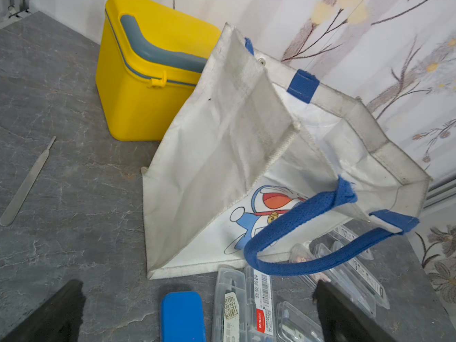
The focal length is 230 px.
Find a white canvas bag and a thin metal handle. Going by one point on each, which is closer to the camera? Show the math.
White canvas bag: pixel (220, 157), depth ~ 21.0 cm
Thin metal handle: pixel (27, 181), depth ~ 26.5 cm
Depths: 21.0 < 26.5
Answer: white canvas bag
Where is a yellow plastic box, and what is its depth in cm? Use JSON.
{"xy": [149, 75], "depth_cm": 27.9}
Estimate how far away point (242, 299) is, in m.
0.30
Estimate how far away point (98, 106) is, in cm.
38.1
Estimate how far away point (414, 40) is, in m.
0.47
